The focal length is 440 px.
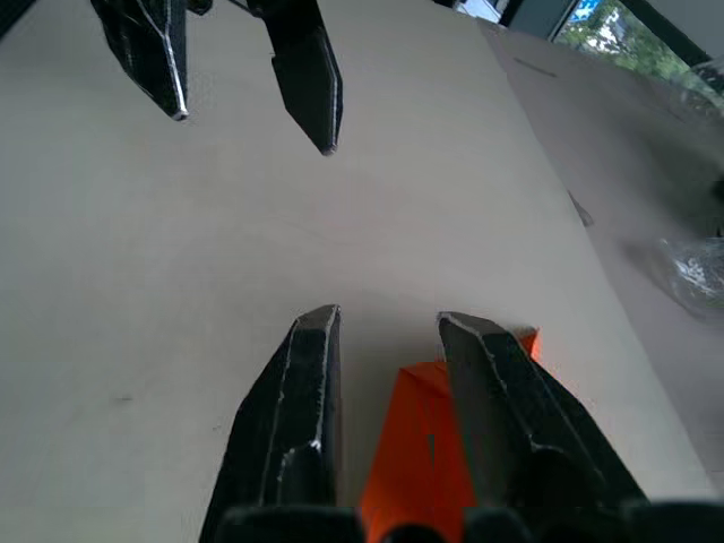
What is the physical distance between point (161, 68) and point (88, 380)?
0.116m

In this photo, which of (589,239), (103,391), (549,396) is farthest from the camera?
(589,239)

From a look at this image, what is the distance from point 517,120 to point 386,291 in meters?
0.263

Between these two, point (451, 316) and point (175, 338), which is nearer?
point (451, 316)

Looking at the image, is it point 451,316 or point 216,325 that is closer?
point 451,316

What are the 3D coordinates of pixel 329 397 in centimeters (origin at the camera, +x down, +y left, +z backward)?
(2.0, 0.5, -6.7)

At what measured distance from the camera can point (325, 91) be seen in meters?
0.178

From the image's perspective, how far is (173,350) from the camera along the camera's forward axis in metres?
0.180

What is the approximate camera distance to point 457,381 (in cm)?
9.2

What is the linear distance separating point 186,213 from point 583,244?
26.9cm

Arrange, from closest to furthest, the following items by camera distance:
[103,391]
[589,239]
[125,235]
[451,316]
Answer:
1. [451,316]
2. [103,391]
3. [125,235]
4. [589,239]

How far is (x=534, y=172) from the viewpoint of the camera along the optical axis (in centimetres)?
35.8

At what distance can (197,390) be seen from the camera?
174 millimetres

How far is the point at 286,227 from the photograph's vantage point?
0.777ft

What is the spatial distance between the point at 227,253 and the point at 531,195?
0.234 metres

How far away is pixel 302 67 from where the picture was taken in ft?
0.585

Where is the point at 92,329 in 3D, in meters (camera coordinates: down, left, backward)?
(0.024, 0.108, -0.175)

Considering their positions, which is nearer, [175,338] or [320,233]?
[175,338]

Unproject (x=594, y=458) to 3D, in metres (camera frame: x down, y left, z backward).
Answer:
(0.026, -0.032, -0.060)

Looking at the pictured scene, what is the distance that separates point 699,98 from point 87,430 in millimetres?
816

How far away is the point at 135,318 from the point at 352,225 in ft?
0.400

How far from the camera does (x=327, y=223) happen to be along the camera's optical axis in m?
0.248

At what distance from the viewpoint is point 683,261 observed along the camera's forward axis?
0.313 m
